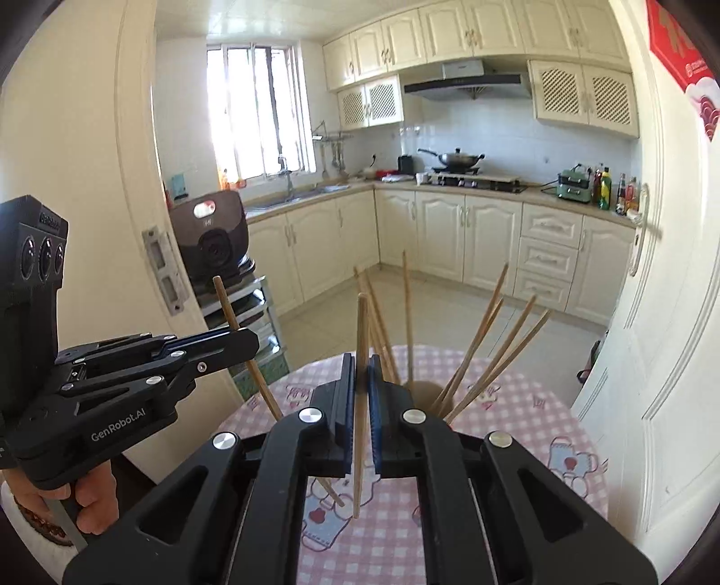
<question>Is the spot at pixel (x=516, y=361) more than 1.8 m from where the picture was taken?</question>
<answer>Nope.</answer>
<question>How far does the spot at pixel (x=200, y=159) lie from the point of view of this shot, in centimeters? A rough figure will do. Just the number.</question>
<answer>157</answer>
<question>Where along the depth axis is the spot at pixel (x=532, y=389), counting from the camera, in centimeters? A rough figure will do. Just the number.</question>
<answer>36</answer>
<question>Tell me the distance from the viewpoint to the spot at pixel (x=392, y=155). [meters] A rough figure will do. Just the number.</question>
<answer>2.46</answer>
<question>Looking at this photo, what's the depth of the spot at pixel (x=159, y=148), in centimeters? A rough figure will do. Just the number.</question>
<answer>133</answer>
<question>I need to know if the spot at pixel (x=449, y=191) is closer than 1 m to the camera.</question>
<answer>Nope.</answer>
